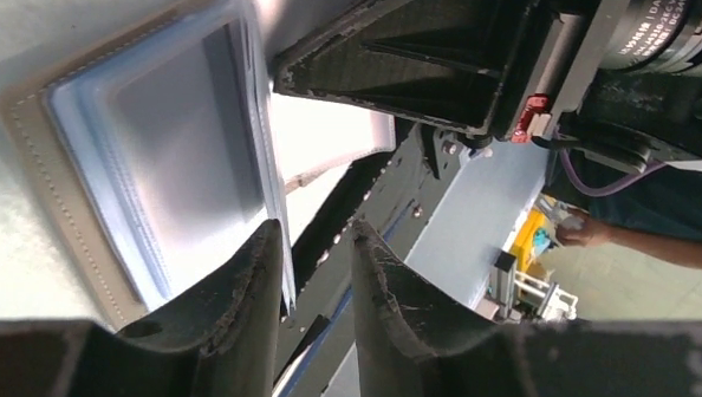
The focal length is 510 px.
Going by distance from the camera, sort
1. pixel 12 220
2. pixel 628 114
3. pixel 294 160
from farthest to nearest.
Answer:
pixel 628 114 → pixel 294 160 → pixel 12 220

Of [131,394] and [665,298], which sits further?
[665,298]

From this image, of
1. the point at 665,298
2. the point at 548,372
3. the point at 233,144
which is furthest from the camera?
the point at 665,298

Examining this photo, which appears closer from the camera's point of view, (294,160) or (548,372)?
(548,372)

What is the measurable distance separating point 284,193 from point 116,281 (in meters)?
0.079

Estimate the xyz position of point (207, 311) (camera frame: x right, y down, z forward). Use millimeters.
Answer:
(-23, 18, 81)

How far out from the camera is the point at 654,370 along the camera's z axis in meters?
0.033

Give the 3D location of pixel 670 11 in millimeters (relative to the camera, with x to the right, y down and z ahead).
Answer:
(109, -64, 176)

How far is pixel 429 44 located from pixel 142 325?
0.146m

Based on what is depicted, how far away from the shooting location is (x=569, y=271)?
461.6 cm

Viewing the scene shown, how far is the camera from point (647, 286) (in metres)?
4.302

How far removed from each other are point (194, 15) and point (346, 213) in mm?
176

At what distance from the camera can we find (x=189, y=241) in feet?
0.631

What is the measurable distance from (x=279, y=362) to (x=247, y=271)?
0.227 meters

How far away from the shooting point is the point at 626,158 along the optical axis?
0.331 m

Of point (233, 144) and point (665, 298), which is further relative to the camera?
point (665, 298)

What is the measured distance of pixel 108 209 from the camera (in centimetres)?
15.5

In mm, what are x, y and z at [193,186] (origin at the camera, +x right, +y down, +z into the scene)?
(-58, -5, 183)

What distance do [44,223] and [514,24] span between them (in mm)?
164

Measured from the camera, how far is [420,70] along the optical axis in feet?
0.623

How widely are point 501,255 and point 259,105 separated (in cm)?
68.6

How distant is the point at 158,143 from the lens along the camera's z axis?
16.2cm

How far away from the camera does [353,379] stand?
0.438 metres
